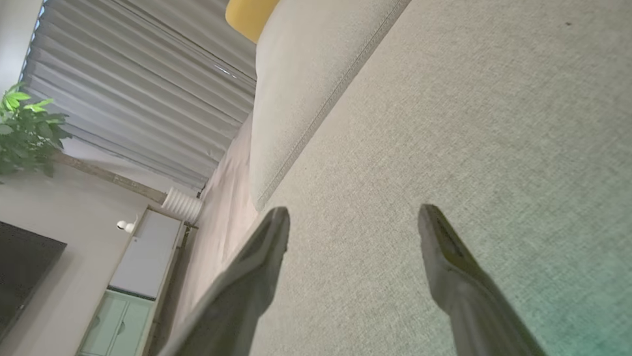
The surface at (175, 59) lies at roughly 11 feet from the camera.
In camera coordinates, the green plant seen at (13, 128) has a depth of 9 feet.
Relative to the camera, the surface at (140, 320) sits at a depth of 7 feet.
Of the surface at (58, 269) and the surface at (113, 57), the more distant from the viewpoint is the surface at (113, 57).
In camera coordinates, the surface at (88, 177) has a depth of 11 feet.
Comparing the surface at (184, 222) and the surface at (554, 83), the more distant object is the surface at (184, 222).
